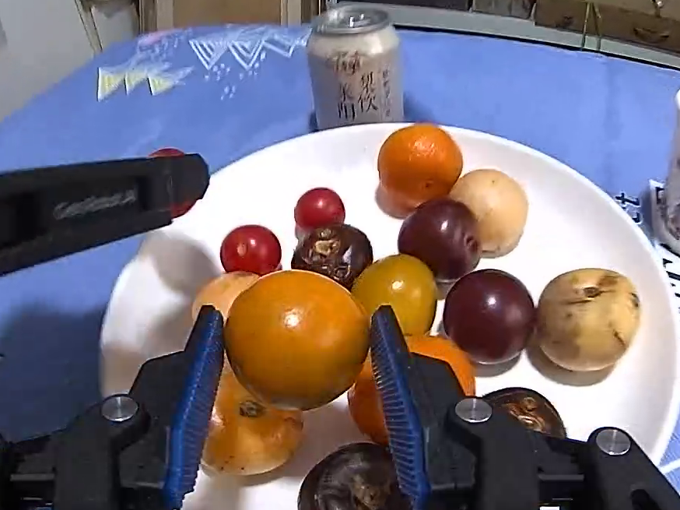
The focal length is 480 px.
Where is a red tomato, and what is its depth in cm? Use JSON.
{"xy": [250, 248], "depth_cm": 22.5}
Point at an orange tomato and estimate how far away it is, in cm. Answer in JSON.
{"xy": [297, 332], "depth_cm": 10.8}
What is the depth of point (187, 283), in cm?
23.9
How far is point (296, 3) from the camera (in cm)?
121.1
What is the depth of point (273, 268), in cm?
22.7
